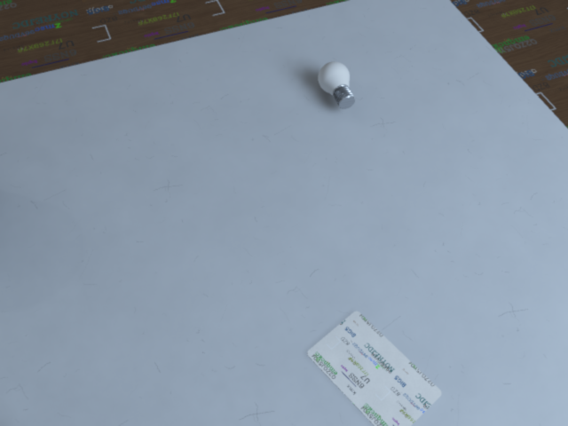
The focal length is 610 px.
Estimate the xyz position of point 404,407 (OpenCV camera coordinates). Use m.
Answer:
(0.084, 0.136, 0.431)

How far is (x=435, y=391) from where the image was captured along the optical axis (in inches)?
17.26

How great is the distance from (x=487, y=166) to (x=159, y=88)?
32.3 centimetres

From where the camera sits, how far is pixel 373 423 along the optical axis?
1.389 feet

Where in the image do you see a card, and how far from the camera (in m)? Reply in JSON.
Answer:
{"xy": [374, 373], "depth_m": 0.444}

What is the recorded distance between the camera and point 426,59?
2.123 ft

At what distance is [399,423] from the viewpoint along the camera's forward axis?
1.392ft

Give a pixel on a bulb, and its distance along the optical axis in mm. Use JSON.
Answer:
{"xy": [336, 83], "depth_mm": 585}

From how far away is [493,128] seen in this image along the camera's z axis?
0.593 metres

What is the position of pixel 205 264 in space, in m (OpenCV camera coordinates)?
(-0.063, 0.042, 0.492)

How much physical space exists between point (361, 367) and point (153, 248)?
190mm

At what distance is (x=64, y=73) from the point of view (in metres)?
0.613

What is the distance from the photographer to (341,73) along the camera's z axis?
0.588 meters

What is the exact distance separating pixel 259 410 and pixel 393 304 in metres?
0.132

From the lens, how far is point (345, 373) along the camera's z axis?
0.443m
